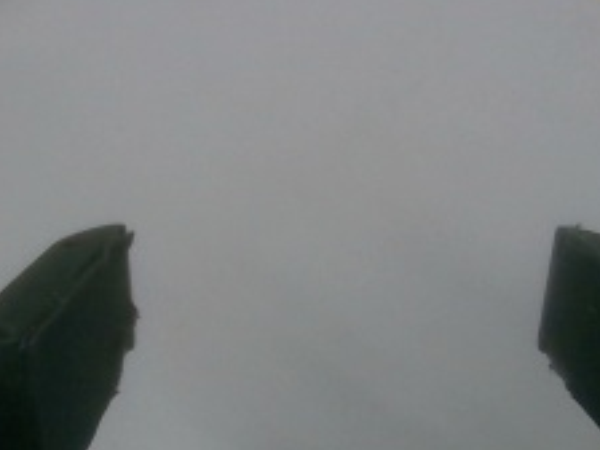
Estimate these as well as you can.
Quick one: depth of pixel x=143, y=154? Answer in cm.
26.7 cm from the camera.
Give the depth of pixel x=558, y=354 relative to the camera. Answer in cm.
Roughly 9.4 cm from the viewpoint.
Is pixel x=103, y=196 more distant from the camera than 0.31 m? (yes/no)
no
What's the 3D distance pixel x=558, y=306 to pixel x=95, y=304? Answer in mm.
Straight line: 70 mm.
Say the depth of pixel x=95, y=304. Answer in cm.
Maybe 7.6 cm.
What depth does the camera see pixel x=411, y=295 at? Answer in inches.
About 8.5 in.
